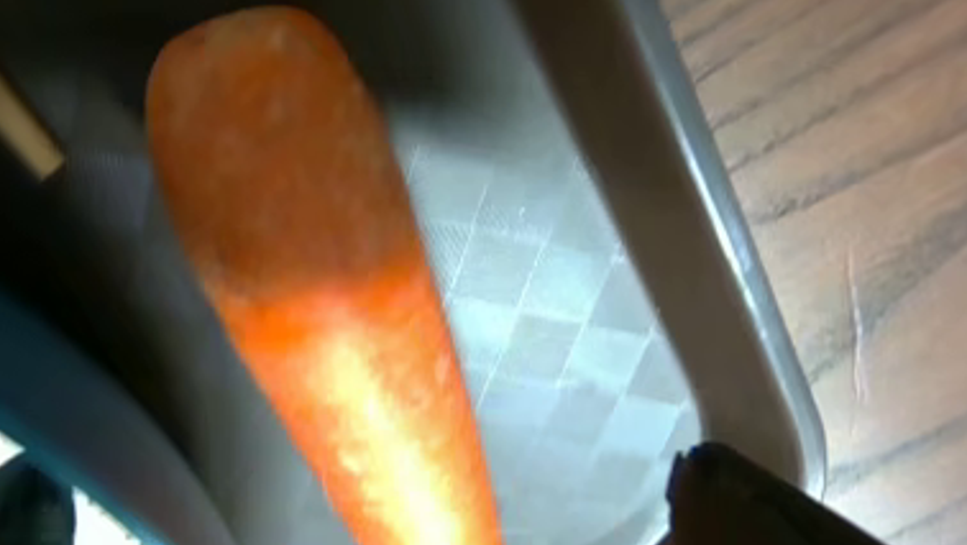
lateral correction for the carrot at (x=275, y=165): Left: 1.1 centimetres.
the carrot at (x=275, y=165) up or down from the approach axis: Up.
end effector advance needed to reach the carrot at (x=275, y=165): 1.9 centimetres.
